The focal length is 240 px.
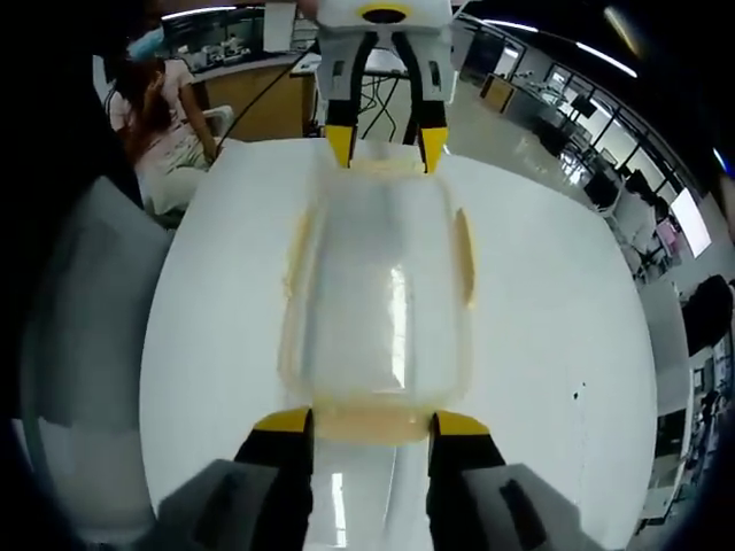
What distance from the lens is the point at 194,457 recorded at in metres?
0.157

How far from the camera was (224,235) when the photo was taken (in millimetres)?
270

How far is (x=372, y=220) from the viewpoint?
1.006ft

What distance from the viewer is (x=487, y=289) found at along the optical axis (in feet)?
0.965

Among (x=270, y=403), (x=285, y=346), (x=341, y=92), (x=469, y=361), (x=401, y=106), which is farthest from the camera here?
(x=401, y=106)

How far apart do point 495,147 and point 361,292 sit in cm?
285.9

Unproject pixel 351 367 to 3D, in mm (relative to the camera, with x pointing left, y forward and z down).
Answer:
(15, 205, 64)

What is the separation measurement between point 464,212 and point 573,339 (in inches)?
11.10

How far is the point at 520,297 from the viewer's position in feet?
0.981

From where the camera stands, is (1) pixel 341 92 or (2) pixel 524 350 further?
(2) pixel 524 350

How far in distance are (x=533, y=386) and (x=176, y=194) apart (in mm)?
1058

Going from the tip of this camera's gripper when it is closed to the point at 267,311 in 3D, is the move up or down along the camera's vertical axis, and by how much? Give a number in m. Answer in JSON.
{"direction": "up", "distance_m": 0.038}

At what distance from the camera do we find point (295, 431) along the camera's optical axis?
0.271 ft

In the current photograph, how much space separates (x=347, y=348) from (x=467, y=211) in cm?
29.5

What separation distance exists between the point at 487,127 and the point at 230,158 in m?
3.330

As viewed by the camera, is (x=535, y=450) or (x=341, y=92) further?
(x=535, y=450)

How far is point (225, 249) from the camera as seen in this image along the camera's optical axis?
0.861 ft

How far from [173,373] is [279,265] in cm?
17.9

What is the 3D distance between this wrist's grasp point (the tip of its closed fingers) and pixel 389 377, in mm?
78

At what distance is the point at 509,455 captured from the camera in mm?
203

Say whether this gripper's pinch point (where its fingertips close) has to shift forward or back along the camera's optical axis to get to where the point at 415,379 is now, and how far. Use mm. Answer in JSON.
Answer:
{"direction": "forward", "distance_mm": 83}

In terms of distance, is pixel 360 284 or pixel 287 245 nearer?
pixel 360 284

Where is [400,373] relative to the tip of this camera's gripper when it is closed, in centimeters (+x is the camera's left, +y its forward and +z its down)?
(-1.7, 7.9, 1.5)

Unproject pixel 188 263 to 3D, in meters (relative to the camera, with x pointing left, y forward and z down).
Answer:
(0.231, 0.246, -0.041)

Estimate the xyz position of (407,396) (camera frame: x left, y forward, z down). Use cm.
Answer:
(-3.4, 20.0, 9.1)

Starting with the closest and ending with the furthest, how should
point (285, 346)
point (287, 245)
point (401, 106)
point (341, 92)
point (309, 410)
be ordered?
point (309, 410) → point (341, 92) → point (285, 346) → point (287, 245) → point (401, 106)

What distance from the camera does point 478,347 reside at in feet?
0.844
